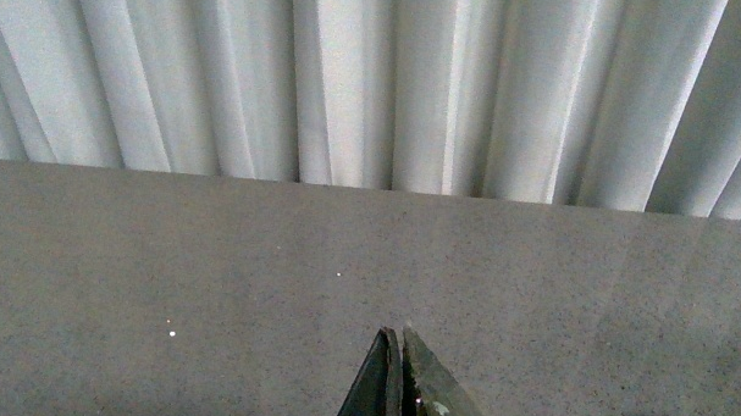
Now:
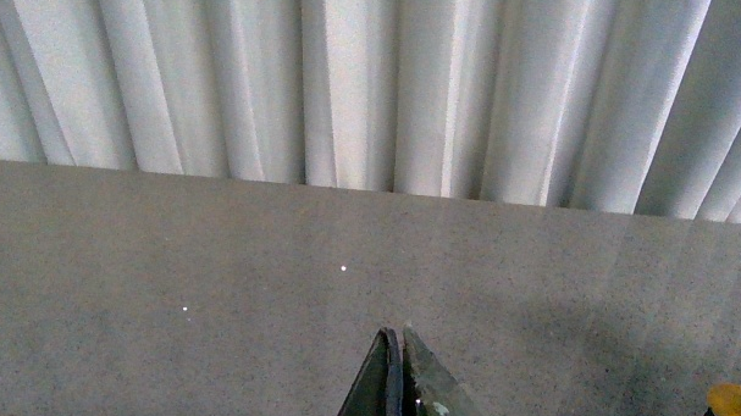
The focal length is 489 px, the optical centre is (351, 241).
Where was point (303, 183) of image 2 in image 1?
[296, 181]
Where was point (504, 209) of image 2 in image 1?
[509, 207]
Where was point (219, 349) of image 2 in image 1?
[204, 367]
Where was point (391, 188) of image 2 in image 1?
[389, 186]
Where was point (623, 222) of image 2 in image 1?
[634, 221]
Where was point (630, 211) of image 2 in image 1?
[641, 209]
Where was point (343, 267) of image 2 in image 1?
[339, 273]
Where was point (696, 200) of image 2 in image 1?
[711, 197]
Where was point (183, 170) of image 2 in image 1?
[171, 167]
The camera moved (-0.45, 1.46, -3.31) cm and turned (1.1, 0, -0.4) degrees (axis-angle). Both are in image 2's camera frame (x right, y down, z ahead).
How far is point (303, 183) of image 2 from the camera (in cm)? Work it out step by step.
Same point in image 1: (296, 181)
Lens distortion: small
With the camera's turn undone = (296, 181) rotated by (-1.1, 0, 0.4) degrees = (297, 190)
Shift in y = 190 − 183 = 7 px, too small to triangulate
Depth ≈ 76.4 cm
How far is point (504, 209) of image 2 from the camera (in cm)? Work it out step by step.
Same point in image 1: (509, 207)
Lens distortion: small
With the camera's turn undone = (509, 207) rotated by (-1.1, 0, 0.4) degrees = (509, 218)
Shift in y = 218 − 209 = 9 px, too small to triangulate
Depth ≈ 69.6 cm
